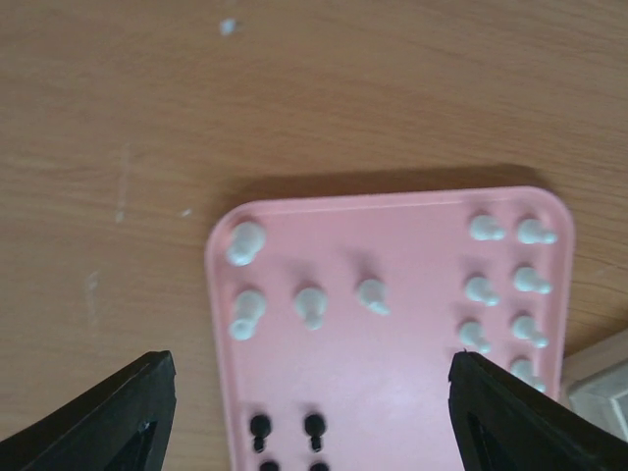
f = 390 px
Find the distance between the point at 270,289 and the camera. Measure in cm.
Around 24.1 centimetres
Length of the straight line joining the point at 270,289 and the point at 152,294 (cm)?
Around 7.4 centimetres
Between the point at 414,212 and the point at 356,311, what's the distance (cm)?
Around 7.3 centimetres
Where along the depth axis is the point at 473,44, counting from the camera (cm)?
Around 21.7 centimetres
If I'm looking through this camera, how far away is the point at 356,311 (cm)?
Around 24.7 centimetres
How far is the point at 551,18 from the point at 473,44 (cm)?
Around 4.6 centimetres
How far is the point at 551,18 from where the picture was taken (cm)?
Around 21.6 centimetres
